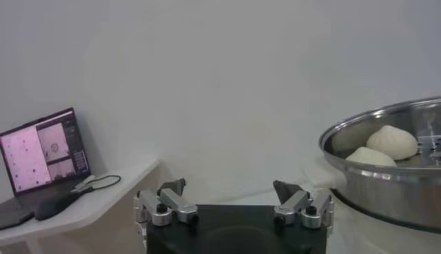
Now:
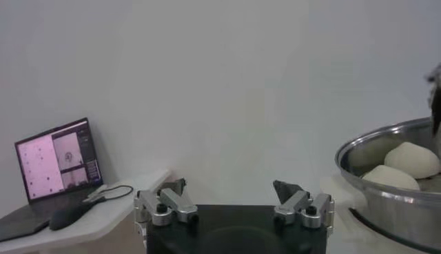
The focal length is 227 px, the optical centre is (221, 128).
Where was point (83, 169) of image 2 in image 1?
[70, 160]
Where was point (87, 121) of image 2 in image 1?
[72, 111]
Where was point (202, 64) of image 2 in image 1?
[189, 52]
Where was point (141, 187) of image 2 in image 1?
[129, 176]
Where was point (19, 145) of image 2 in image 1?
[2, 137]
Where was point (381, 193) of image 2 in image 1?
[361, 172]
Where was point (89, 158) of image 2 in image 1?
[76, 149]
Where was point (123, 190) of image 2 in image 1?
[111, 180]
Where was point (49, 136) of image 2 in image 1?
[34, 127]
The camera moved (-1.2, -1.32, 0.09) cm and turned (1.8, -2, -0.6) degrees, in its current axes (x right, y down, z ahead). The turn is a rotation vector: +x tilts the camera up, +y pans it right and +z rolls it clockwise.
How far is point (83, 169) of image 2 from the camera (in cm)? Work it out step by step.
Match in image 1: (70, 160)
Lens distortion: small
Corrected for the turn = (70, 160) rotated by (-1.8, 2, 0.6) degrees = (80, 165)
Disparity in y = 165 - 169 = -4 px, too small to triangulate
Depth ≈ 78.8 cm
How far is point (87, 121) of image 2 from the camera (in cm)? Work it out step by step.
Match in image 1: (72, 111)
Lens distortion: small
Corrected for the turn = (72, 111) rotated by (-1.8, 2, 0.6) degrees = (84, 117)
Disparity in y = 117 - 121 = -4 px, too small to triangulate
Depth ≈ 78.1 cm
